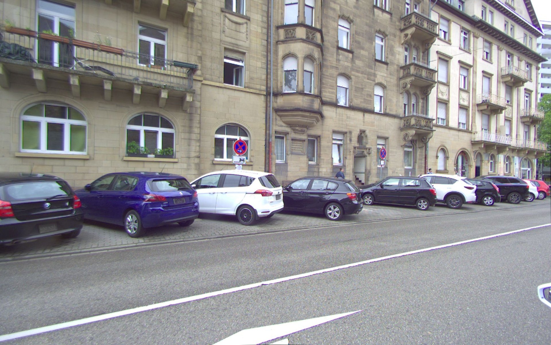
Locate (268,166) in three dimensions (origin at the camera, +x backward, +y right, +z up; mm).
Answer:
(-15560, -485, 403)

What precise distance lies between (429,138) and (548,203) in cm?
882

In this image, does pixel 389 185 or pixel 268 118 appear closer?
pixel 389 185

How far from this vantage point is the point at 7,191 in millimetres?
5518

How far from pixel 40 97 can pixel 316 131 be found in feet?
43.0

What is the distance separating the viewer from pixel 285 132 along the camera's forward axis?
16.4 meters

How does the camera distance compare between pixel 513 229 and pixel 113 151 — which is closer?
pixel 513 229

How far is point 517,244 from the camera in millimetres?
6543

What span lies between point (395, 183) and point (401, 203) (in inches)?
47.3

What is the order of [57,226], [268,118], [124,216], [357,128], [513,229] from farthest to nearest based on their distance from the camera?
[357,128], [268,118], [513,229], [124,216], [57,226]

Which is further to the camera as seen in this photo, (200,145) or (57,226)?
(200,145)

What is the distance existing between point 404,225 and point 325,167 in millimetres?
9033

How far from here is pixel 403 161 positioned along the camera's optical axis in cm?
2317

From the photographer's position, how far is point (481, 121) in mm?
28802

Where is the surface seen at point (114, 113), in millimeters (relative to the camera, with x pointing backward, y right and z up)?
(-11410, -6588, 2381)

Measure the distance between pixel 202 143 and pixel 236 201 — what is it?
242 inches

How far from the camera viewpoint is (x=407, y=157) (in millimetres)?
23167

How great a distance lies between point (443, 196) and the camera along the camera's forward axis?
14876mm

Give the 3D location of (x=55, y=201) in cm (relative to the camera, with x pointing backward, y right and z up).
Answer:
(-563, -443, -52)

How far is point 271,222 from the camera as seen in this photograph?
345 inches

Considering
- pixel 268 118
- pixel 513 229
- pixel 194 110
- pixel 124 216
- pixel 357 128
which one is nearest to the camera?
pixel 124 216

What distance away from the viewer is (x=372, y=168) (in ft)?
65.9

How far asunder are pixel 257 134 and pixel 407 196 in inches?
321
